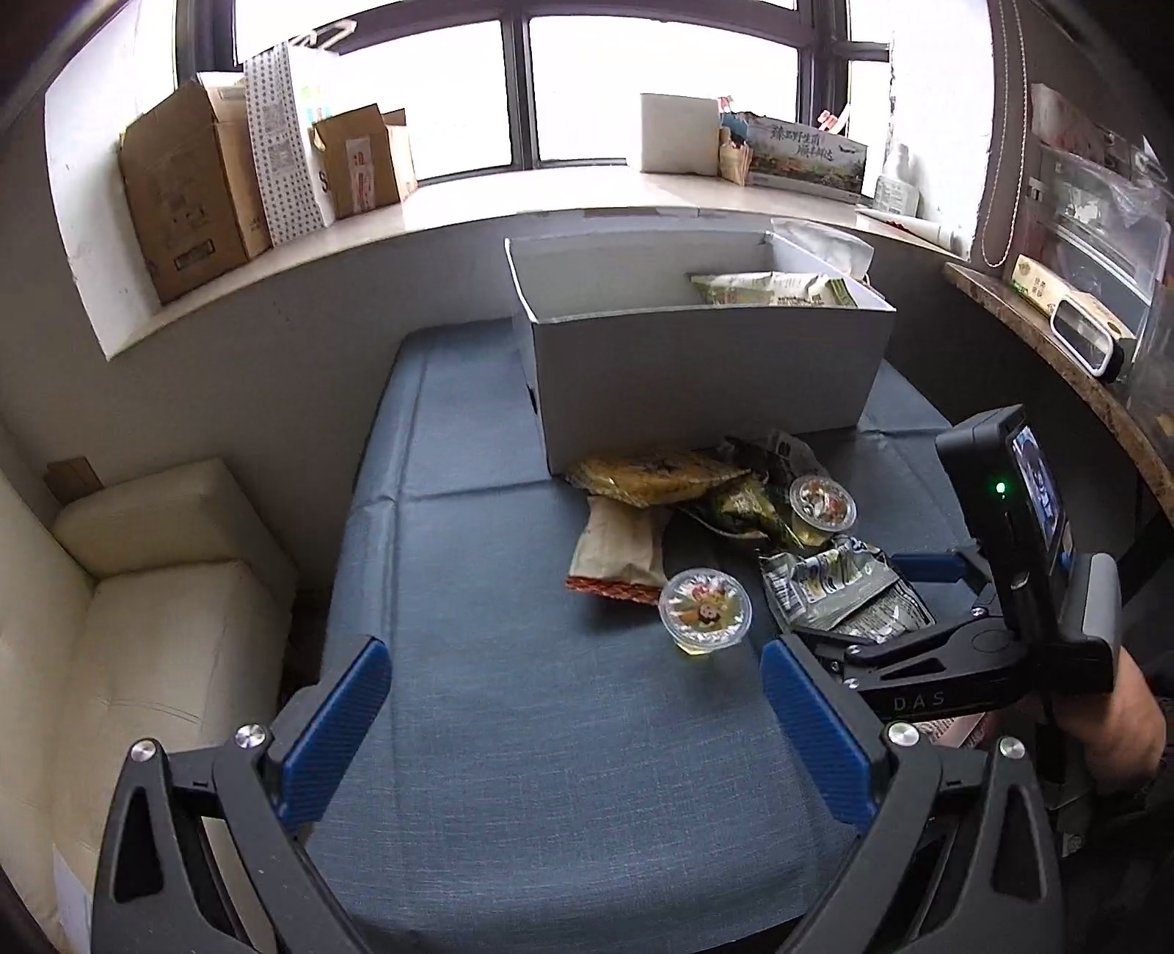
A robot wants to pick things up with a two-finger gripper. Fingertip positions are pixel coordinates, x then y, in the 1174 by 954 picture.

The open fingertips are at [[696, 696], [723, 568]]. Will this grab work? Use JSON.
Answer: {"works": true}

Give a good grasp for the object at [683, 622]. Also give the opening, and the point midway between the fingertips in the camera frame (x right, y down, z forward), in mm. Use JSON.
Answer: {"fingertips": [[641, 602], [757, 647]], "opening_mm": 70, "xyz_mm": [66, 64, 235]}

